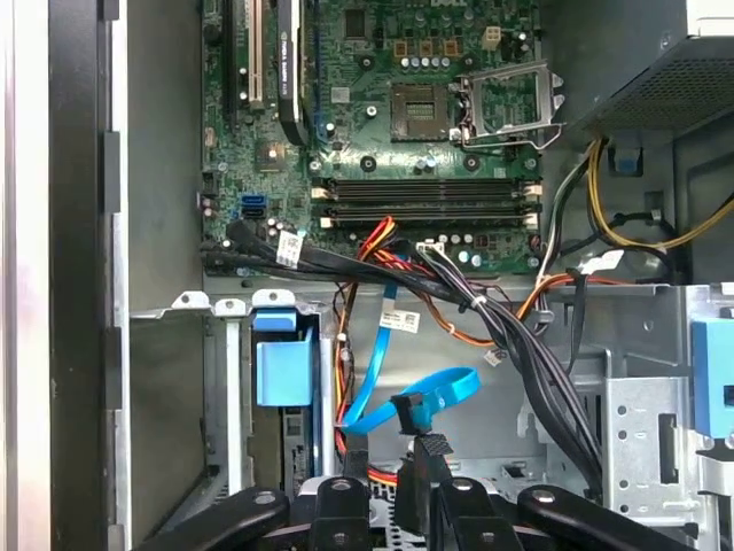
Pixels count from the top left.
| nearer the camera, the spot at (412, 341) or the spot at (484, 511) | The spot at (484, 511). |
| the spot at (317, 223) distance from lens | 12.9in. |
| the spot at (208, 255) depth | 11.4in. |
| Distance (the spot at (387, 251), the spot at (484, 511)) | 7.7in. |
